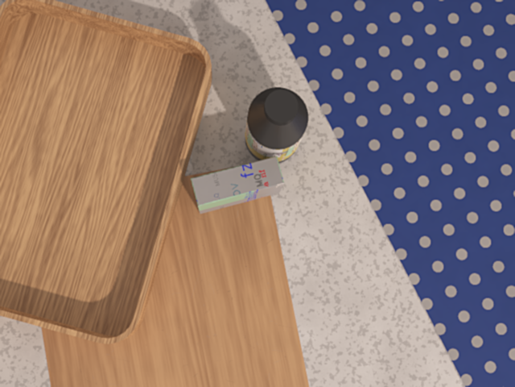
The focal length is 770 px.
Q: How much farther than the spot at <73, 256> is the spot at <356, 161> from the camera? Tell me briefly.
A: Close to 27.5 inches.
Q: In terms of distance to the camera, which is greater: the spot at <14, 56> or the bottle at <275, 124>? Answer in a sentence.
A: The spot at <14, 56> is farther.
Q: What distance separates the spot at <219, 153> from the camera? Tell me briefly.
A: 32.1 inches or so.
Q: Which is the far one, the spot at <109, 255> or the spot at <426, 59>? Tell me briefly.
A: Probably the spot at <426, 59>.
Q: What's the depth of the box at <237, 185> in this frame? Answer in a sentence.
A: It's 29.1 inches away.
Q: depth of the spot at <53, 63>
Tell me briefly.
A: Somewhere near 32.1 inches.
